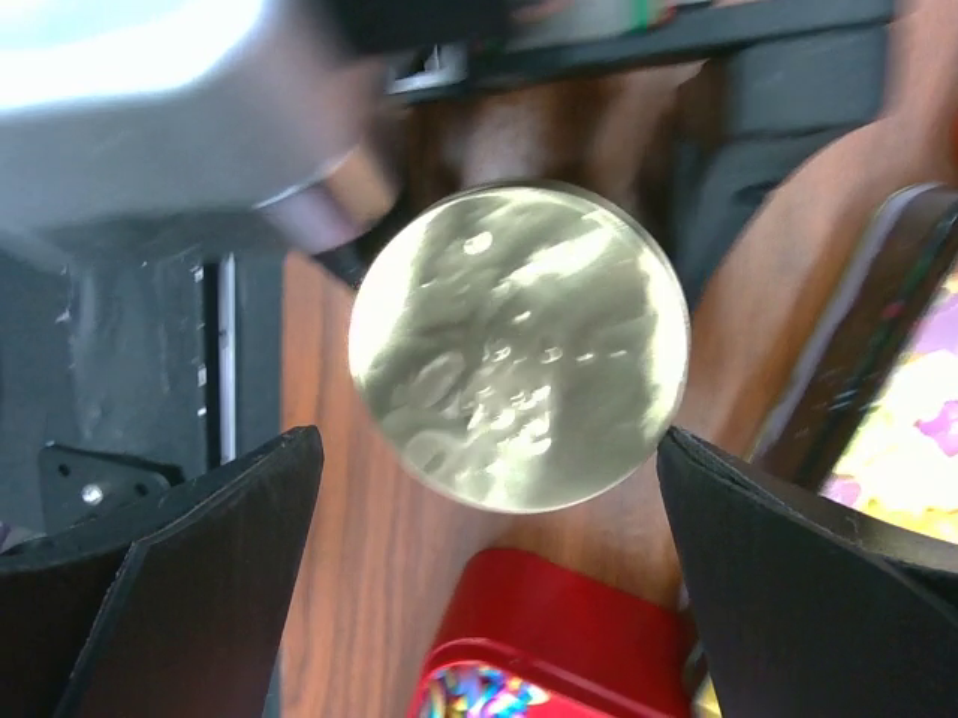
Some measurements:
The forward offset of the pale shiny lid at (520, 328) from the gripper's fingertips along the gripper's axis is 1.6 cm.
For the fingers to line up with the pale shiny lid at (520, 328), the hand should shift 0.8 cm right.
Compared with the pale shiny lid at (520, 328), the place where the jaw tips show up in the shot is lower.
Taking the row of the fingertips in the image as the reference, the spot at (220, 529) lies below it.
